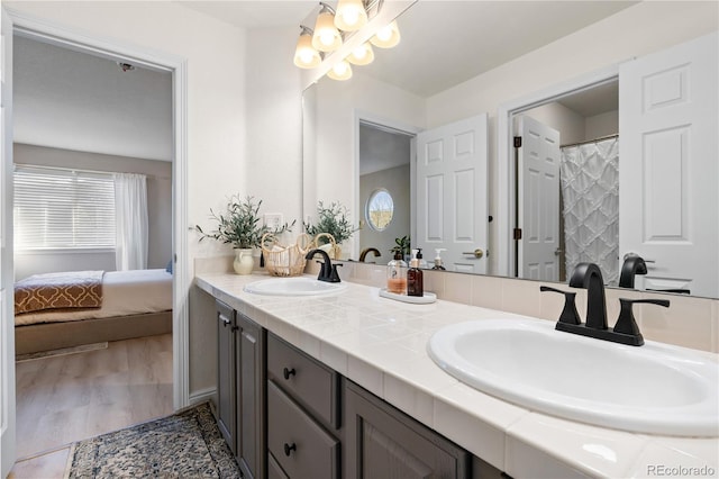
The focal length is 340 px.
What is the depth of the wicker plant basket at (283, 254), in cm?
202.5
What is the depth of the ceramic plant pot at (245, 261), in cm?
209.2
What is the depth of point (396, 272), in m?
1.328
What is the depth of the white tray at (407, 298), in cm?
120.6
